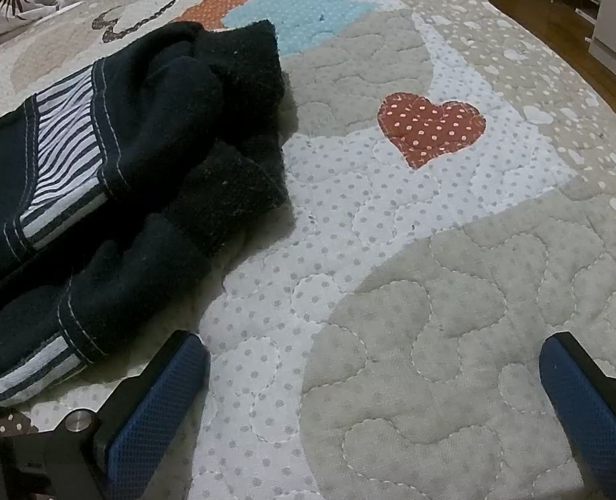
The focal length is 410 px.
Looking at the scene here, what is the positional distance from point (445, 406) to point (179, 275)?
0.078m

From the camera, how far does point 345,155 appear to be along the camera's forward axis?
144 millimetres

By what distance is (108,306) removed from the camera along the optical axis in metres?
0.101

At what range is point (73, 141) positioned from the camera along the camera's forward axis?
134 millimetres

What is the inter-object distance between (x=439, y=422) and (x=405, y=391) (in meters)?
0.012

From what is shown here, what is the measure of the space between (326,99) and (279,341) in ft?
0.352

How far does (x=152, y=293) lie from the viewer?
0.106 m

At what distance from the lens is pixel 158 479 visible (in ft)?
0.286

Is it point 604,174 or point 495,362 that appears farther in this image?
point 604,174

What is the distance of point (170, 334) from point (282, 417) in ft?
0.136

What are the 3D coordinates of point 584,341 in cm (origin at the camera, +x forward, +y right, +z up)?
(9.0, 7.5, -2.7)

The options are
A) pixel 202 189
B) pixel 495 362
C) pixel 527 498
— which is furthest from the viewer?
pixel 202 189

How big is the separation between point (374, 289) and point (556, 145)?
0.324 ft

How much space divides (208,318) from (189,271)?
1.5cm

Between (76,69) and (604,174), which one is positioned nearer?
(604,174)

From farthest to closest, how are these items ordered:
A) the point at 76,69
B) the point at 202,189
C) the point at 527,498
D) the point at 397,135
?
the point at 76,69 → the point at 397,135 → the point at 202,189 → the point at 527,498

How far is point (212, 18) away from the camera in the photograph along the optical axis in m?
0.235

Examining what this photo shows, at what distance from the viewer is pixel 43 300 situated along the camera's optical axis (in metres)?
0.107

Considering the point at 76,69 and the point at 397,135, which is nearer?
the point at 397,135

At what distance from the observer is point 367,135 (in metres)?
0.148

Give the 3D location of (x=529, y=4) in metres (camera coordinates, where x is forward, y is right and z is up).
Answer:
(1.456, 1.027, 1.175)

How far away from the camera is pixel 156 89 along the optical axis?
0.406 feet

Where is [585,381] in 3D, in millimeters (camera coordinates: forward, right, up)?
(71, 60, -31)
